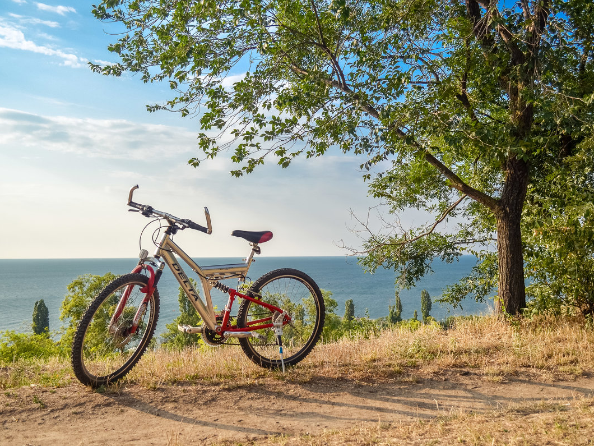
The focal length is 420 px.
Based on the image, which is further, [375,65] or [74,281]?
[74,281]

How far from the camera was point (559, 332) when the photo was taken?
6.45 metres

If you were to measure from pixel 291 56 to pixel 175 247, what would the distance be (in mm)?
4366

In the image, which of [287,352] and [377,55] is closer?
[287,352]

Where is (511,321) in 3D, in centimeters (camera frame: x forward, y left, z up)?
(758, -391, -179)

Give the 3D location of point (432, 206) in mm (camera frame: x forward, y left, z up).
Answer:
(12860, -4202, 501)

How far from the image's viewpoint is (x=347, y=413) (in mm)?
3622

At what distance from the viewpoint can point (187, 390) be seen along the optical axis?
4045mm

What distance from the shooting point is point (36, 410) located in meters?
3.54

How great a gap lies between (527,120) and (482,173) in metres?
2.61

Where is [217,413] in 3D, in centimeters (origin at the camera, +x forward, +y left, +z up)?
(359, 69, -164)

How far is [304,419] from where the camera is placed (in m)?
3.48

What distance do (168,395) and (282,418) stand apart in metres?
1.15

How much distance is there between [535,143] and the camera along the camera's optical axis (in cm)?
822

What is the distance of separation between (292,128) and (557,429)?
5737 millimetres

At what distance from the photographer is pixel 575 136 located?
7.77 m

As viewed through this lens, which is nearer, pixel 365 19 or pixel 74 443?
pixel 74 443

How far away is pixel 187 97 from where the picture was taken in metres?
7.39

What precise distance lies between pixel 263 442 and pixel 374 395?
145cm

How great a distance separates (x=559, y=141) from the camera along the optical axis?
31.0 feet

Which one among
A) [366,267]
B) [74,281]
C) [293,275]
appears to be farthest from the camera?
[74,281]

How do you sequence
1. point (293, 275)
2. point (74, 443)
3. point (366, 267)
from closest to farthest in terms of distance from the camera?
point (74, 443), point (293, 275), point (366, 267)

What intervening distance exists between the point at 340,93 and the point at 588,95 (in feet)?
12.8
